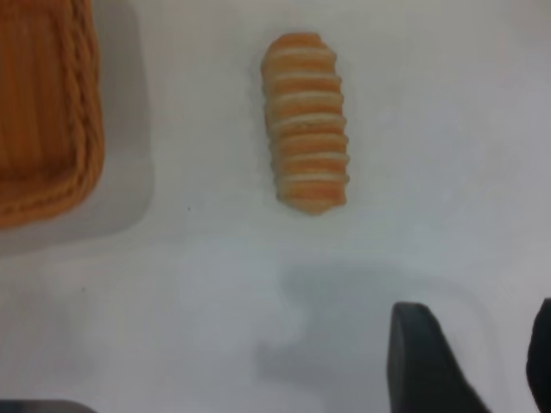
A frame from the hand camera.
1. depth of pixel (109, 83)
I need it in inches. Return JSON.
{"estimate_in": 17.3}
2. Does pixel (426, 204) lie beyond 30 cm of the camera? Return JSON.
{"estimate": true}
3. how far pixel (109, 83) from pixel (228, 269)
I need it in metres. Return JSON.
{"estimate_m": 0.183}
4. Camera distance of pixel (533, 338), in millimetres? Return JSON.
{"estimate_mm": 420}
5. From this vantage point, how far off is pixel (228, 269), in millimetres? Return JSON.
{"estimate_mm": 421}
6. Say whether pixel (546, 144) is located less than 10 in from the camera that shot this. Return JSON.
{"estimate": false}
